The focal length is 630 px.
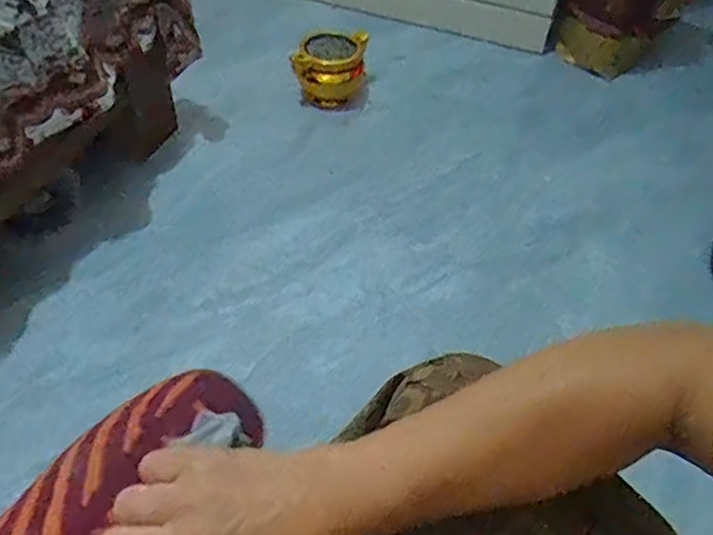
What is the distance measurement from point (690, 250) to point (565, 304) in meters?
0.401

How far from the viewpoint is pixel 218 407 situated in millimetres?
396

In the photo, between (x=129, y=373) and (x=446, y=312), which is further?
(x=446, y=312)

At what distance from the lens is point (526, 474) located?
0.326 m

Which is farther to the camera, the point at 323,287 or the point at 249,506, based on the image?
the point at 323,287

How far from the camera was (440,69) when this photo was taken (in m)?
1.556

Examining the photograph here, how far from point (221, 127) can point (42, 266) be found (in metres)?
0.467

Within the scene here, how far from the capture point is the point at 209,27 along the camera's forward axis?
1.650 metres

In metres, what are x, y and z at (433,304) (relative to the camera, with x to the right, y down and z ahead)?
(0.125, 0.060, 1.031)

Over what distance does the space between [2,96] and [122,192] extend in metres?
0.284

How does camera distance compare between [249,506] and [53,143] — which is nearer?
[249,506]

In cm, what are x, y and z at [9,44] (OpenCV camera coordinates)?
(-44.4, -28.5, 81.2)

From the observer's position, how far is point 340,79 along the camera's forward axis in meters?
1.388

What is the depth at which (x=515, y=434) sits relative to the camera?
32.0 centimetres

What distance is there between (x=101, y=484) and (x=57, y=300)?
2.365 feet

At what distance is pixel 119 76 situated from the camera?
3.352 ft

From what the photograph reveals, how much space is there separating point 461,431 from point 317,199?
0.924 m

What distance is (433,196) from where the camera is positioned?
3.992 ft

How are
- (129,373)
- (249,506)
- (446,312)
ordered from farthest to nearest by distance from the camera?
(446,312) → (129,373) → (249,506)

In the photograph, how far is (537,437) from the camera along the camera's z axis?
320 mm

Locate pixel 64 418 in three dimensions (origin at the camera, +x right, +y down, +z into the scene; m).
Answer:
(-0.412, 0.214, 0.898)

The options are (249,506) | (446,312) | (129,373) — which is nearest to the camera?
(249,506)

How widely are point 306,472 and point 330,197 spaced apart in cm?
94.9
